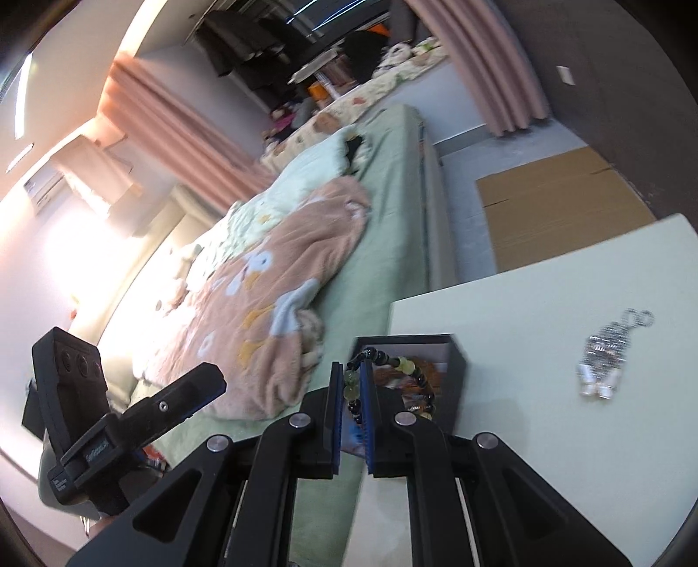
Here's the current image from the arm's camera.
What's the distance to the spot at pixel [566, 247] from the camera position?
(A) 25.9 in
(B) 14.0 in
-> (A) 25.9 in
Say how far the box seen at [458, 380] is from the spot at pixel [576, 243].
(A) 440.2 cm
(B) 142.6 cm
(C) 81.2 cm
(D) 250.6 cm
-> (C) 81.2 cm
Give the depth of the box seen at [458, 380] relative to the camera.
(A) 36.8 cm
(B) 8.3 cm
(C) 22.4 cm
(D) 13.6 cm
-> (C) 22.4 cm
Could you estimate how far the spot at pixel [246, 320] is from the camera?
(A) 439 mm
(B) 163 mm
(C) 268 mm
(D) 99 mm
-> (A) 439 mm
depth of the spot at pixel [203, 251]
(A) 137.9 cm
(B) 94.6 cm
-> (A) 137.9 cm
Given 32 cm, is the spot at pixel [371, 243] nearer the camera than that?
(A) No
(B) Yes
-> (A) No
